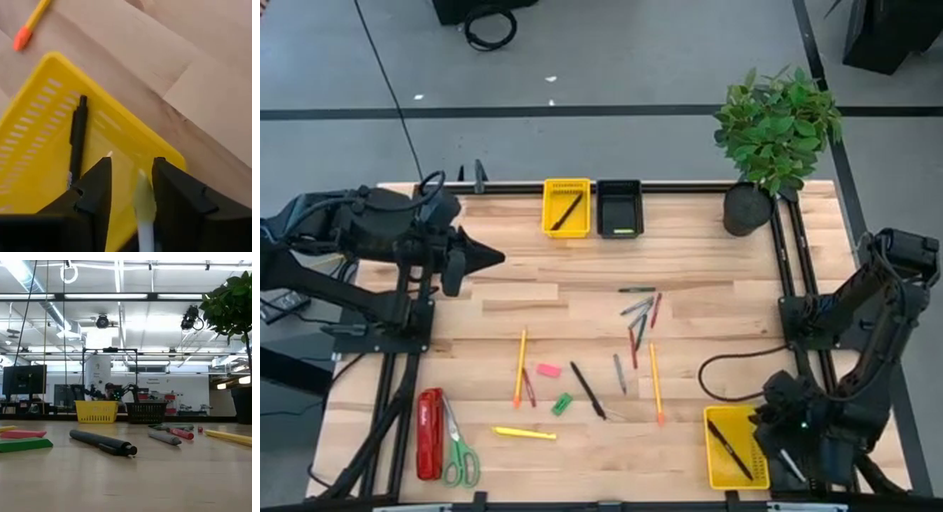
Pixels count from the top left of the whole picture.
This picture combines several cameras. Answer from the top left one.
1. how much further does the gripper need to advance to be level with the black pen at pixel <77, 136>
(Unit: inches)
3.1 inches
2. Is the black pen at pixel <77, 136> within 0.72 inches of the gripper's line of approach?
no
